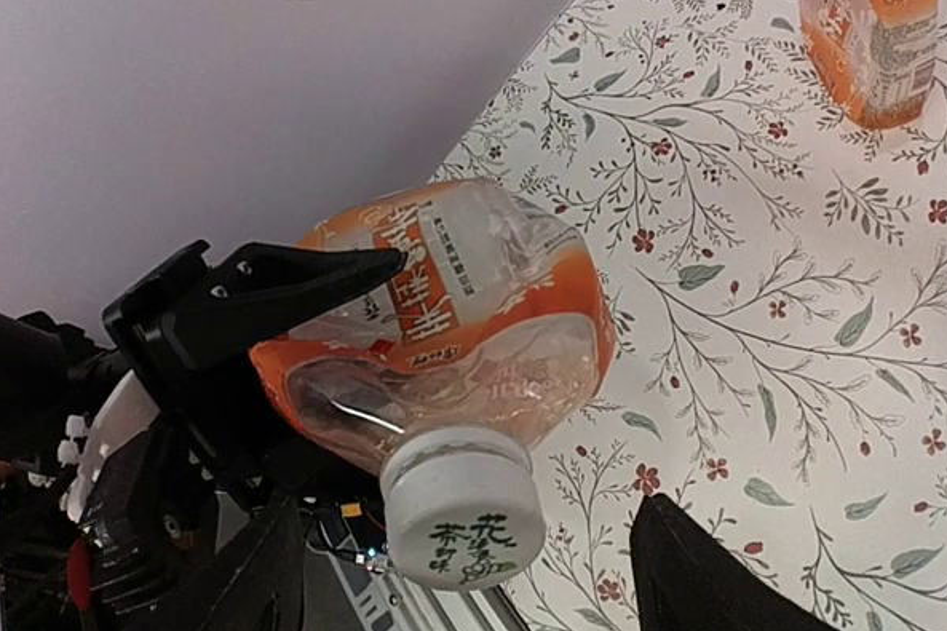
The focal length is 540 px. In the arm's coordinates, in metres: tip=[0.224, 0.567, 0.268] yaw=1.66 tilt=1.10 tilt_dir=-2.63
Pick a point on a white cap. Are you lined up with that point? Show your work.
White cap: at (465, 524)
Where the gripper would land if it went straight down: (466, 528)
Gap right in the image ~ 0.006 m
Gap up in the image ~ 0.000 m
Image right, in the arm's axes = (cos(yaw), sin(yaw)) = (cos(1.66), sin(1.66)) = (-0.089, 0.996)
Image up, in the arm's axes = (-sin(yaw), cos(yaw)) = (-0.996, -0.089)
Move = gap right * image right + gap up * image up = 0.006 * (-0.089, 0.996) + 0.000 * (-0.996, -0.089) = (-0.001, 0.006) m
Goal = tip + move = (0.224, 0.567) + (-0.001, 0.006) = (0.223, 0.573) m
Distance to move = sqrt((-0.001)**2 + 0.006**2) = 0.006 m
Lined up (within 0.02 m)? 0.006 < 0.02, so yes
